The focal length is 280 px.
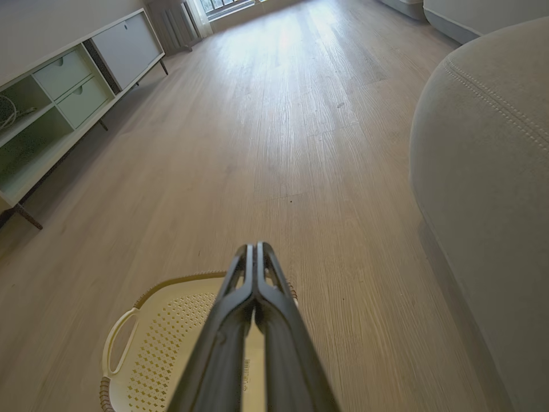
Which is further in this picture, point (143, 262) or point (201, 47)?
point (201, 47)

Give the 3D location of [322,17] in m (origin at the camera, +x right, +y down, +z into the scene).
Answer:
(0.377, -1.492, 2.250)

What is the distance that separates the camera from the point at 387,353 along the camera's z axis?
1.559 feet

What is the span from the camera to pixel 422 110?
1.463 feet

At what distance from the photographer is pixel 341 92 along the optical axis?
3.951 feet

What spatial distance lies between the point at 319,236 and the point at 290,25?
2.338 meters

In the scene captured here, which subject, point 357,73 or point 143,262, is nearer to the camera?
point 143,262

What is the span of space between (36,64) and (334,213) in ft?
4.835

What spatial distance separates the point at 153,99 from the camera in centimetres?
206.6

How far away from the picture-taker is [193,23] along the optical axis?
3082 mm

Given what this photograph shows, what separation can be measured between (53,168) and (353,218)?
5.939 ft

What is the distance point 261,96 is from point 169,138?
1.704 feet

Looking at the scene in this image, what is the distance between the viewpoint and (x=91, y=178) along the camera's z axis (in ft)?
4.454

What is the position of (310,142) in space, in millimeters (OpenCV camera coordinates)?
(124, -223, 1006)

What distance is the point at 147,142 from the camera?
147.8cm

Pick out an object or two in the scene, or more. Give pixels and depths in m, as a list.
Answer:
- low white cabinet (19, 109): 1.251 m
- seat (521, 172): 0.258 m
- basket (161, 337): 0.502 m

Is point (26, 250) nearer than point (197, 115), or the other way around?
point (26, 250)

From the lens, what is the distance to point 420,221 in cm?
64.0
